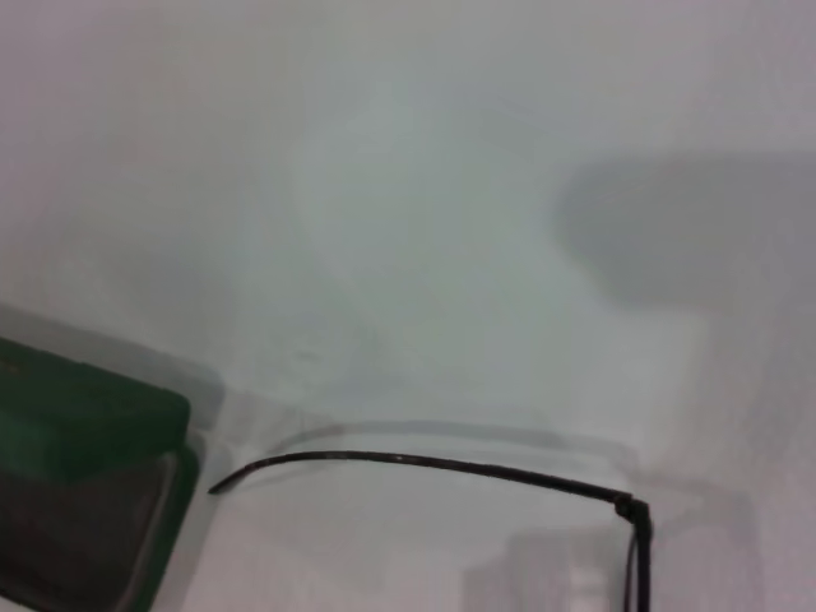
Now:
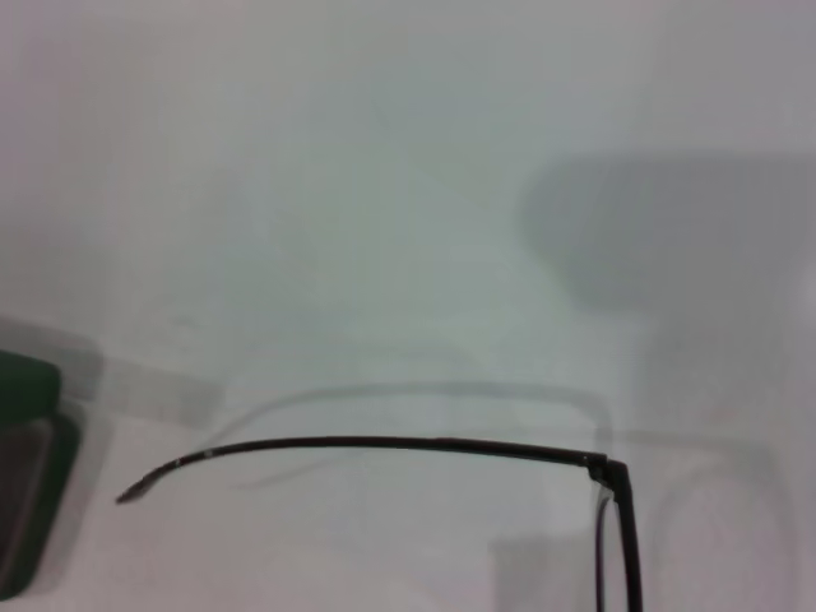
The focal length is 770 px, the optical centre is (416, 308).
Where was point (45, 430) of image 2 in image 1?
[170, 462]
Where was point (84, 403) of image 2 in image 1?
[205, 433]
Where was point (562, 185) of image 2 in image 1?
[703, 239]
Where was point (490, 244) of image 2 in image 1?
[623, 296]
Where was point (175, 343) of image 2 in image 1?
[296, 378]
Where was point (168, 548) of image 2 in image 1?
[286, 586]
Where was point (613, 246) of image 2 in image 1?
[757, 307]
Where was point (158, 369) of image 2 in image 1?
[279, 402]
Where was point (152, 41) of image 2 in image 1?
[279, 70]
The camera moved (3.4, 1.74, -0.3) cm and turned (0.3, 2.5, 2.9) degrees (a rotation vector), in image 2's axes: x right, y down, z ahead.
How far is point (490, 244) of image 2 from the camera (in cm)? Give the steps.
In image 1: (623, 296)
Lens distortion: small
With the camera's turn undone = (623, 296) rotated by (-0.3, -2.5, -2.9) degrees = (587, 291)
Shift in x = 587 − 490 = 97 px
Pixels from centre = 587 − 416 = 171 px
Depth = (focal length × move right − pixels from centre × move ahead) ÷ shift = (770 × 3.4 − 171 × (-0.3)) ÷ 97 = (2618 − (-51.3)) ÷ 97 = 2669.3 ÷ 97 = 27.5 cm
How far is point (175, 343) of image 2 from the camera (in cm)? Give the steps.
In image 1: (296, 378)
Lens distortion: small
With the camera's turn undone = (296, 378) rotated by (-0.3, -2.5, -2.9) degrees = (265, 390)
Shift in x = 265 − 175 = 90 px
Pixels from centre = 265 − 416 = -151 px
Depth = (focal length × move right − pixels from centre × move ahead) ÷ shift = (770 × 3.4 − (-151) × (-0.3)) ÷ 90 = (2618 − 45.3) ÷ 90 = 2572.7 ÷ 90 = 28.6 cm
